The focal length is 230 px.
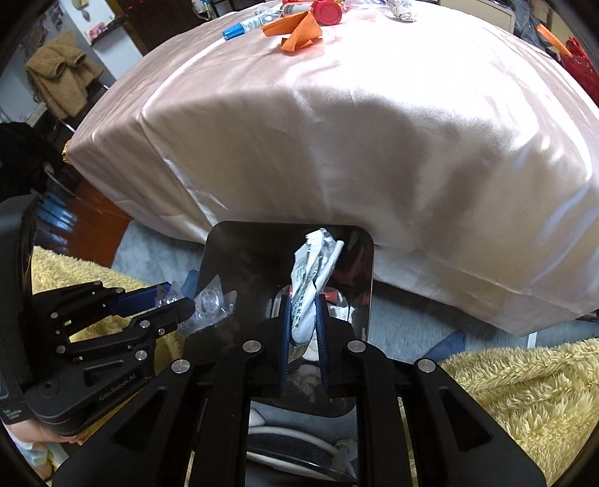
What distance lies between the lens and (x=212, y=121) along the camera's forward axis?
5.51 inches

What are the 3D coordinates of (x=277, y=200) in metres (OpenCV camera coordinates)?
(-0.019, -0.043, 0.212)

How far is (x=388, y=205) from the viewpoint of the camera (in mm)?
168

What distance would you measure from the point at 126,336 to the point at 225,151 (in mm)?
150

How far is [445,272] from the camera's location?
22.4 centimetres

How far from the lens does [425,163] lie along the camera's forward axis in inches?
4.52

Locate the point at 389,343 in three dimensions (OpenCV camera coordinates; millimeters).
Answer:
(169, 181, 382)

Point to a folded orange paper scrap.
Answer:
[297,32]

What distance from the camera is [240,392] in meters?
0.055

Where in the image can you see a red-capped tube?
[330, 7]

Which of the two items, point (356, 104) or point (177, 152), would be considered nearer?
point (356, 104)

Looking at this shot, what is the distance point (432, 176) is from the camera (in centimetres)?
12.1

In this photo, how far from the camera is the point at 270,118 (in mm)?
126

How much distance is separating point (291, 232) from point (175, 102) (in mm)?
172

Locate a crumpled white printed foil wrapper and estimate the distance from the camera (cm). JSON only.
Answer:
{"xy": [314, 270], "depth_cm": 15.5}

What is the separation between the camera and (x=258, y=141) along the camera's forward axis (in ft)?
0.484

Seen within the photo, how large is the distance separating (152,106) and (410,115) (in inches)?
8.05

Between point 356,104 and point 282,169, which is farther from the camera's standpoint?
point 282,169

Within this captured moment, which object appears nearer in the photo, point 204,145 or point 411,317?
point 204,145

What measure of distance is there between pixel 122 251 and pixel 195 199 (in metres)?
0.597
